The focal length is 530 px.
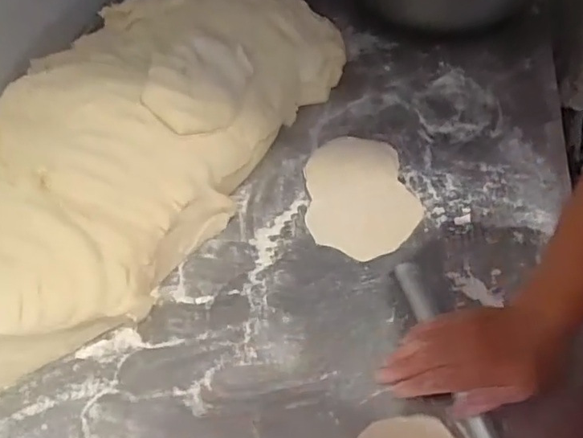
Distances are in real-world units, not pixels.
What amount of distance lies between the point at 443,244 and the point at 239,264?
0.237 m

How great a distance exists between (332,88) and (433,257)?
0.318 metres

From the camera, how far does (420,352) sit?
508mm

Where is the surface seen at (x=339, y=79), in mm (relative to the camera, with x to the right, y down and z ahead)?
(72, -210, 794)

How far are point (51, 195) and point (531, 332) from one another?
1.619ft

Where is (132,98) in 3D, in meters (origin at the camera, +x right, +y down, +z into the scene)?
(-0.191, -0.145, 0.642)

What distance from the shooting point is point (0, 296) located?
1.689 ft

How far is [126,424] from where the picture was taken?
0.517 metres

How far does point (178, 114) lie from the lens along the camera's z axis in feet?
2.098

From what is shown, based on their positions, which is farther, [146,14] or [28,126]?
[146,14]

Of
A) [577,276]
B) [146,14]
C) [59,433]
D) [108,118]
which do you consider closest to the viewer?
[577,276]

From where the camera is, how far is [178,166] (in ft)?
2.029

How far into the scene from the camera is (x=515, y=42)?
3.306 ft

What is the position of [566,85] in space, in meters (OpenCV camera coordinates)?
(0.536, -0.260, 1.018)

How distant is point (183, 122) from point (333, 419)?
372 mm

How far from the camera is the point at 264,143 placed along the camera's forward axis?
69.2 cm

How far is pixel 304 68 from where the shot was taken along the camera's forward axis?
75.3 cm

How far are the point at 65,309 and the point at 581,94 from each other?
3.220 feet

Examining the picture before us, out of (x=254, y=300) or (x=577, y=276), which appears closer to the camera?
(x=577, y=276)

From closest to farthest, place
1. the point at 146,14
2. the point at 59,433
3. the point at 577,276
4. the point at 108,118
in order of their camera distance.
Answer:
the point at 577,276 → the point at 59,433 → the point at 108,118 → the point at 146,14

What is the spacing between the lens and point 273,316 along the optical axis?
580mm

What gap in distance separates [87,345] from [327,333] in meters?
0.255

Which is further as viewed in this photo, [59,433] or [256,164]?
[256,164]
